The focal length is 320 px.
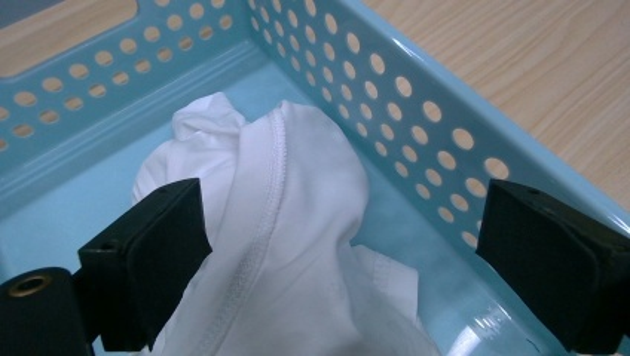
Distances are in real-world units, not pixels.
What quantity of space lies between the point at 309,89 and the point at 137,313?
0.160 m

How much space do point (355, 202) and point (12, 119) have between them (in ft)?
0.626

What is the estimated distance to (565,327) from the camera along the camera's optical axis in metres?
0.067

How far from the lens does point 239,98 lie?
0.211 meters

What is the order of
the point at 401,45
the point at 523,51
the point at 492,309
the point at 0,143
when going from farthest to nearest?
the point at 523,51 > the point at 0,143 > the point at 492,309 > the point at 401,45

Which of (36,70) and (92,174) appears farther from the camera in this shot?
(92,174)

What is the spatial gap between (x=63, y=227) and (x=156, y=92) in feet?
0.323

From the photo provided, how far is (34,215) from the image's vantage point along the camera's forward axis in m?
0.183

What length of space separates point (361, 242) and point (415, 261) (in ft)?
0.093

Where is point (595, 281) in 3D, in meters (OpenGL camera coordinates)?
(0.052, -0.019, -0.060)

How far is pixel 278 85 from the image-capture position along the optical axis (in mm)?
214

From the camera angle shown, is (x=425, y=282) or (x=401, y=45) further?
(x=425, y=282)

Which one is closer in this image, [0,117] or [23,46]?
[0,117]

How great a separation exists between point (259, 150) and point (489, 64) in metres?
0.177

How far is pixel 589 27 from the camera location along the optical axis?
229mm

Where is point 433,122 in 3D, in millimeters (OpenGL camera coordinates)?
(45, 21, -123)

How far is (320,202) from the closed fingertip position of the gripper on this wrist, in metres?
0.020

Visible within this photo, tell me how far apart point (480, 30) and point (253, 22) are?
161 mm

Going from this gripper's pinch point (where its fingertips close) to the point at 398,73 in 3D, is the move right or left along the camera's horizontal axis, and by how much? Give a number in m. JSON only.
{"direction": "right", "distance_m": 0.023}

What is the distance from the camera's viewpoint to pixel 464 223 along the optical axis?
143 millimetres

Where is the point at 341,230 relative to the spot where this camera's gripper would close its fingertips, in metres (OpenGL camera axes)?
(0.000, -0.013, -0.012)

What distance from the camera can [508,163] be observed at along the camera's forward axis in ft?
0.343

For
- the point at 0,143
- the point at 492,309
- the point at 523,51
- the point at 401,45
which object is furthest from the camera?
the point at 523,51

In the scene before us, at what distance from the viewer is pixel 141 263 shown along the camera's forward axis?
64mm

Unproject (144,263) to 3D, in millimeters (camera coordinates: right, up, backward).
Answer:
(-35, -17, -65)

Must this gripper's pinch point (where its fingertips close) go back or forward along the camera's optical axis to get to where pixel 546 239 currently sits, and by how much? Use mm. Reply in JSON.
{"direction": "back", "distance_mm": 43}

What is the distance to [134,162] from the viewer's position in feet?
0.643
